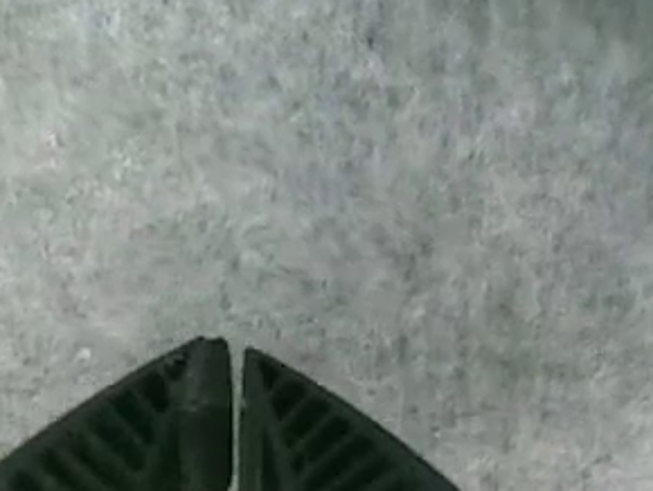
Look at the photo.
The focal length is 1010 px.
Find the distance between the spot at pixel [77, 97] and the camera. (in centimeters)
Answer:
About 19.1 cm
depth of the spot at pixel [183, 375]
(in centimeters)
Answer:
About 12.6 cm
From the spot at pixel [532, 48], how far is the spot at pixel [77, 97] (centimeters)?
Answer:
About 8.6 cm
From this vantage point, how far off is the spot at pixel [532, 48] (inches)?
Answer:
About 7.4 in
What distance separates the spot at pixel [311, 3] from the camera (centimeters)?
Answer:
About 18.5 cm
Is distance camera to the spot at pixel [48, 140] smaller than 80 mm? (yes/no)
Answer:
No
